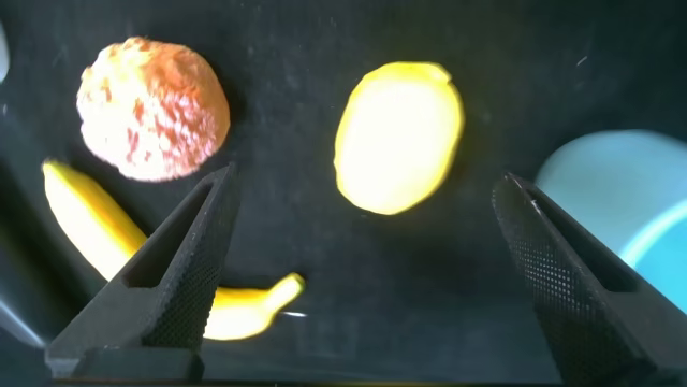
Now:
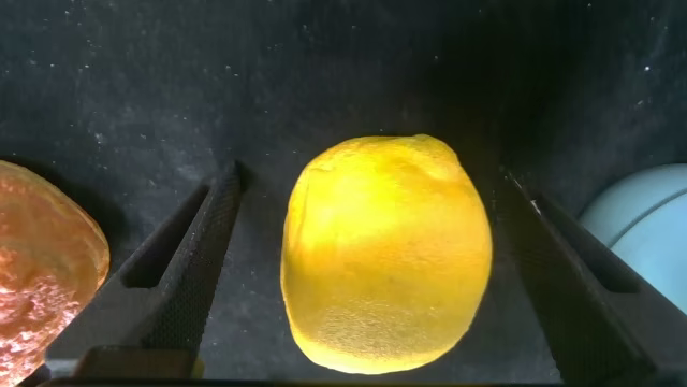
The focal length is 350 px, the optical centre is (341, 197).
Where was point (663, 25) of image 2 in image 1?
[587, 31]
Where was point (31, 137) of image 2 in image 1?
[216, 43]
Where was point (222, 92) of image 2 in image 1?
[324, 34]
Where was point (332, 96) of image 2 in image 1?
[384, 45]
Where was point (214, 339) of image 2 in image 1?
[271, 216]
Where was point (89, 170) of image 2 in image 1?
[238, 69]
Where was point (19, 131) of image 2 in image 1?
[212, 39]
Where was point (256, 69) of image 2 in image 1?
[345, 23]
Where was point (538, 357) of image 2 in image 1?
[512, 301]
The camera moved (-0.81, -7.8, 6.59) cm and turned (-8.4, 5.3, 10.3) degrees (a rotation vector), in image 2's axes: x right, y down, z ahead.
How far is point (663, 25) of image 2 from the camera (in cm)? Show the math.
Same point in image 1: (587, 31)
Lens distortion: small
Corrected for the turn = (587, 31) rotated by (8.4, -5.3, -10.3) degrees = (523, -66)
Disparity in x = 523 - 663 = -140 px
Pixels from centre = 523 - 341 = 182 px
Depth = (focal length * move right - pixels from centre * move ahead) / disparity = (350 * (-0.81) - 182 * 6.59) / (-140) = (-283.5 - 1199.38) / (-140) = -1482.88 / (-140) = 10.6 cm
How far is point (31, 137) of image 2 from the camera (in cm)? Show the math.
Same point in image 1: (216, 43)
Lens distortion: small
Corrected for the turn = (216, 43) rotated by (8.4, -5.3, -10.3) degrees = (133, 1)
Disparity in y = 1 - 137 = -136 px
Pixels from centre = 1 - 197 = -196 px
Depth = (focal length * move down - pixels from centre * move ahead) / disparity = (350 * (-7.8) - (-196) * 6.59) / (-136) = (-2730 - (-1291.64)) / (-136) = -1438.36 / (-136) = 10.6 cm
